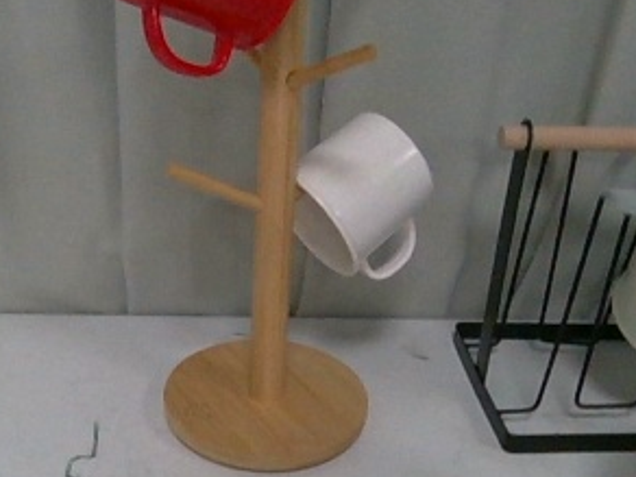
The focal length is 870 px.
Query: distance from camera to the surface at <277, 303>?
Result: Roughly 49.7 cm
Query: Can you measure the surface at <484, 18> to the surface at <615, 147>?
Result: Roughly 10.5 cm
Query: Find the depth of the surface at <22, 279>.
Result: Roughly 60.1 cm
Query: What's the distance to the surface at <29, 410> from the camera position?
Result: Roughly 52.1 cm
